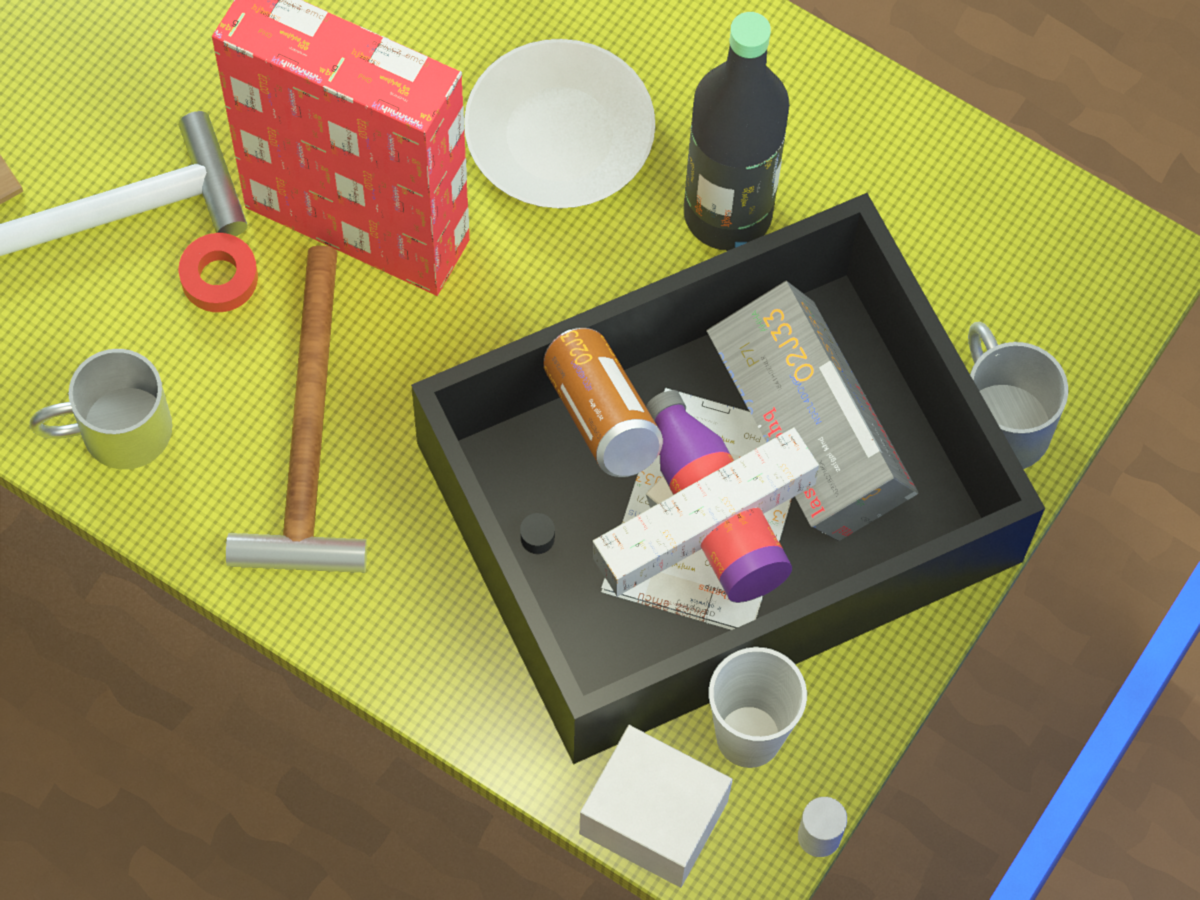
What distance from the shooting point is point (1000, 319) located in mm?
2556

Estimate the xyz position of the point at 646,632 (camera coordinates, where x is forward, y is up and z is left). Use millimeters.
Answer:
(2443, -145, -37)

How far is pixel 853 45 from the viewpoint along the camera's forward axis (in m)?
2.653

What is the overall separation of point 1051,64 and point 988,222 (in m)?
1.188

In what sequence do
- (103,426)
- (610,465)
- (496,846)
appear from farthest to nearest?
(496,846) → (103,426) → (610,465)

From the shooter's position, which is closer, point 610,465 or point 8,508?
point 610,465

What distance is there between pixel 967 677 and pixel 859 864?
0.818ft

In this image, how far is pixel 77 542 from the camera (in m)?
3.468

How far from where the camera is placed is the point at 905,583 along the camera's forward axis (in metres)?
2.373

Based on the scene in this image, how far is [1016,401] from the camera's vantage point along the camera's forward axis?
8.280ft

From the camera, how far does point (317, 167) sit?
2439mm

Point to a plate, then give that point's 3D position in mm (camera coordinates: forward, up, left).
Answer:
(559, 123), at (2615, 278, 34)

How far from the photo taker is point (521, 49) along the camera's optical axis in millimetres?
2618

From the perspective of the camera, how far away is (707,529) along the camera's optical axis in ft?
7.730

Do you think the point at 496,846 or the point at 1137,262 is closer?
the point at 1137,262

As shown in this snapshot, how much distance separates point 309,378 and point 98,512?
0.201 m

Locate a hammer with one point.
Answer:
(305, 448)

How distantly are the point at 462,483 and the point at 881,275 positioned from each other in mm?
387

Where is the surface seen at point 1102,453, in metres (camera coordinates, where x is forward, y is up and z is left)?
(3.532, -0.004, -0.577)
